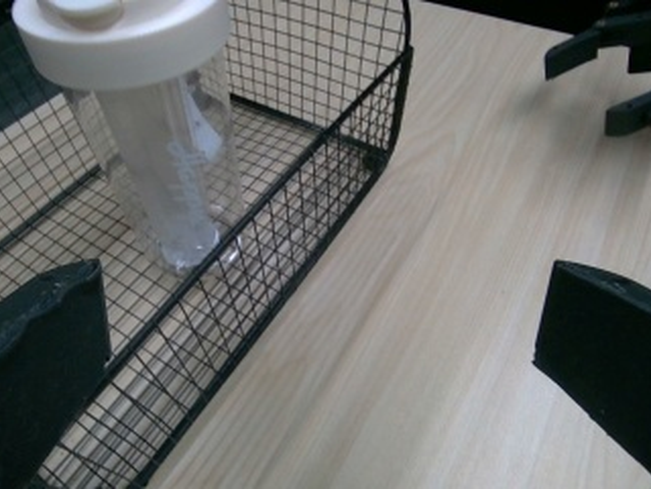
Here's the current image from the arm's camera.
What's the camera depth reading for pixel [466, 125], in centimeters? Approx. 40.4 cm
Quick one: depth of the bottle at [171, 174], in centimeters? Approx. 20.9 cm
Is pixel [515, 455] nearer the camera than pixel [527, 86], or is it the reverse? Pixel [515, 455]
Is pixel [350, 94] more than 73 cm from where the picture was taken? No
